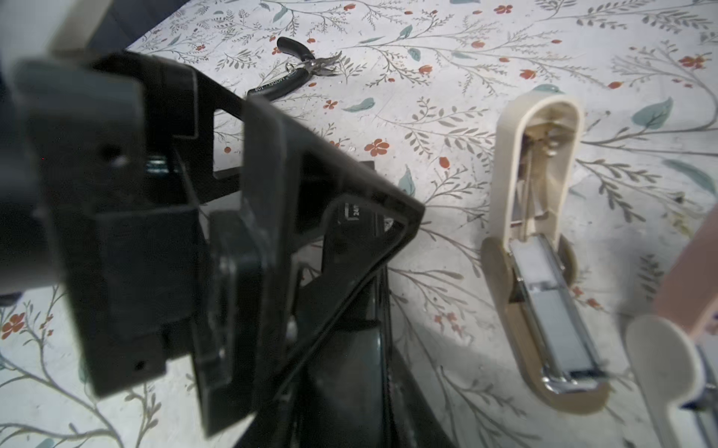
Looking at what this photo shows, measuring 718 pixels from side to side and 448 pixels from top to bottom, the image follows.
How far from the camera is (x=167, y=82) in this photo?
0.249 ft

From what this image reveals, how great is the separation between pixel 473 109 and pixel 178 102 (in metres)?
0.19

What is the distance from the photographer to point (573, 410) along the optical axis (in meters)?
0.09

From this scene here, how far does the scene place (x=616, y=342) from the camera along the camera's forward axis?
4.14 inches

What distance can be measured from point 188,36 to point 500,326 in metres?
0.49

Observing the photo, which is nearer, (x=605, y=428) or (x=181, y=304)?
(x=181, y=304)

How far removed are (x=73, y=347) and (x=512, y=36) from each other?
39.0 cm

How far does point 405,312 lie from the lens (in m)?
0.13

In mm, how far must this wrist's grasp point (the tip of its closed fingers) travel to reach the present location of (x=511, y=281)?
76

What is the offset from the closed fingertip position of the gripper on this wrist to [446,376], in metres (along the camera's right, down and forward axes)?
(0.045, 0.015, 0.016)

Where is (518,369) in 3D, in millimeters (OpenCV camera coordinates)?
(73, 60, 107)

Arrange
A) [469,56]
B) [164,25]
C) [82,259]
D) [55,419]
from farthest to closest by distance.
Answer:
[164,25] → [469,56] → [55,419] → [82,259]

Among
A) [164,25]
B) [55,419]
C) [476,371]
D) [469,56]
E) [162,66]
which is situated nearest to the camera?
[162,66]

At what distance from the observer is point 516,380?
4.13 inches

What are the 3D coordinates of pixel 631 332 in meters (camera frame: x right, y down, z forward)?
(0.115, 0.043, 0.101)

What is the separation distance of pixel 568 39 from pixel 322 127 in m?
0.21

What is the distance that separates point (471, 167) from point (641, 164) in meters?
0.09

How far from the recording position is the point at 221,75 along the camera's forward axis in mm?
286

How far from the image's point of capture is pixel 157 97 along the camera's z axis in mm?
76

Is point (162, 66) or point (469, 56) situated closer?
point (162, 66)

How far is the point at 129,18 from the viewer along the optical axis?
42.3 centimetres

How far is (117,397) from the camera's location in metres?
0.13

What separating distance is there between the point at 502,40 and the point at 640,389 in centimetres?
24.3

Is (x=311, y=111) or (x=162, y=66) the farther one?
(x=311, y=111)

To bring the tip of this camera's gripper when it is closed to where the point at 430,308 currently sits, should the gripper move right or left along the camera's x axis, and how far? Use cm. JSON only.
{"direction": "right", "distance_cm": 4.3}

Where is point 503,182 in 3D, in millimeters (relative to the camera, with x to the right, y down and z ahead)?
(62, -13, 100)

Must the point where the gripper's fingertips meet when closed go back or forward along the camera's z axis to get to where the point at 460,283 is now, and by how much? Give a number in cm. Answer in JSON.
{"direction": "forward", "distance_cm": 3.3}
